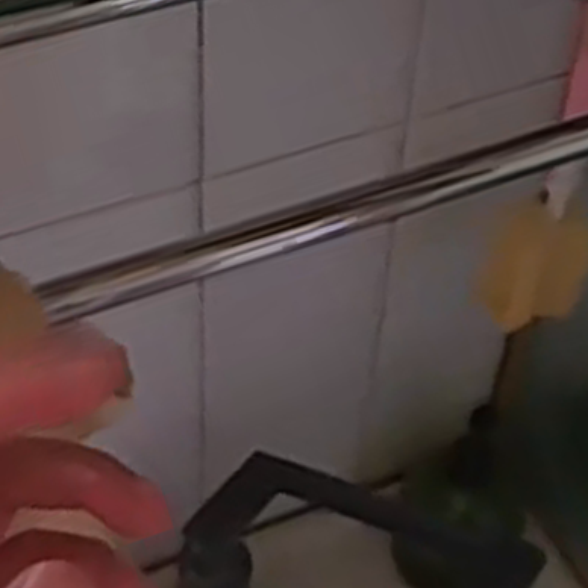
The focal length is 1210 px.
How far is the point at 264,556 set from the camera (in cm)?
88.8

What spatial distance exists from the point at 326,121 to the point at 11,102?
0.580ft

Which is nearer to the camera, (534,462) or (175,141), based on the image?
(175,141)

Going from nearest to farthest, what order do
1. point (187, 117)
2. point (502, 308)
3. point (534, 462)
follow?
point (187, 117)
point (502, 308)
point (534, 462)

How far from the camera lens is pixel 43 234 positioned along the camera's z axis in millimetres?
637

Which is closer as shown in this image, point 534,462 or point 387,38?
point 387,38

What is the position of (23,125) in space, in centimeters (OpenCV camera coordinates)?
(-13.9, -8.6, 60.5)

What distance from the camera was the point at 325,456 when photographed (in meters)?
0.867

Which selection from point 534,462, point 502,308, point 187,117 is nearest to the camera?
point 187,117

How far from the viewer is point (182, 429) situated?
81.2 cm

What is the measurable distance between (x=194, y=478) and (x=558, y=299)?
0.919 feet

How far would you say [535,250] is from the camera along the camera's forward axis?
0.690 meters

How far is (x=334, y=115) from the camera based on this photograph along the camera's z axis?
668 mm

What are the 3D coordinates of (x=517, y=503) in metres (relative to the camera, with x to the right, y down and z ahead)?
(0.152, 0.142, 0.889)

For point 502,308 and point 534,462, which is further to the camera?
point 534,462

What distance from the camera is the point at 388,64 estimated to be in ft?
2.136

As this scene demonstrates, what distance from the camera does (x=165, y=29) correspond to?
60.3cm

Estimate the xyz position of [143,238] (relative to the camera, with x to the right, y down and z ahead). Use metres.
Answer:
(-0.083, -0.030, 0.661)

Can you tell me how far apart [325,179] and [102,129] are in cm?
13.6

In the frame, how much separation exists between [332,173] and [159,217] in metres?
0.103

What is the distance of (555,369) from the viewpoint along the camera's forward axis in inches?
33.99

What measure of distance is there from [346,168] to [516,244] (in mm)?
102

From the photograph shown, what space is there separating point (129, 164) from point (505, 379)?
0.349 meters
